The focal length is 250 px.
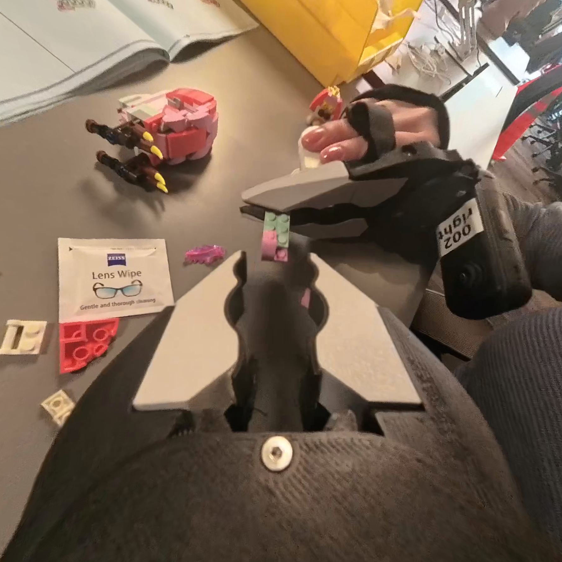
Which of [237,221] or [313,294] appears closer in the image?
[313,294]

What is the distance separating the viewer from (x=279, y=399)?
0.166 m

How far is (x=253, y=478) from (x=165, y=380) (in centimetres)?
3.5

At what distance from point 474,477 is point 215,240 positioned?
0.586ft

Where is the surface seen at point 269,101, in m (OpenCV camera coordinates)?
(-0.013, -0.206, 0.289)

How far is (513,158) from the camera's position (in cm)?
332.7

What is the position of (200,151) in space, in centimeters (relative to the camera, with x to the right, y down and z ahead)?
(-6.4, -10.3, 20.0)

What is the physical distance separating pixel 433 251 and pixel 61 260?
367 millimetres

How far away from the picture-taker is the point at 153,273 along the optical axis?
0.159 metres

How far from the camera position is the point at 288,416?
0.540 ft

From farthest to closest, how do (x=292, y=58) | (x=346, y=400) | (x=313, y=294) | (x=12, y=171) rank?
1. (x=292, y=58)
2. (x=12, y=171)
3. (x=313, y=294)
4. (x=346, y=400)

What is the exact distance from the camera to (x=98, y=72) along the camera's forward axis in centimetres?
18.8

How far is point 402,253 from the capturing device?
29.2 cm

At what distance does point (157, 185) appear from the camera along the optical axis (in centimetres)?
17.8

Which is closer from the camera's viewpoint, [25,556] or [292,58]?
[25,556]

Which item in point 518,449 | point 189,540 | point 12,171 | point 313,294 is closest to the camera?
point 189,540

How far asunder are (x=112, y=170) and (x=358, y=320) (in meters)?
0.190

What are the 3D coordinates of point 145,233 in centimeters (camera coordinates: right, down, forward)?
(-9.1, -3.2, 16.8)

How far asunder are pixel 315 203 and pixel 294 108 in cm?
22.1

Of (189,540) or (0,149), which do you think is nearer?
(189,540)

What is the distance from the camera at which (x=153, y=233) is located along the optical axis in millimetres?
171

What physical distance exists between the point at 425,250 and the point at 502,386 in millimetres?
163

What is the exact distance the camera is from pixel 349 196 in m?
0.159
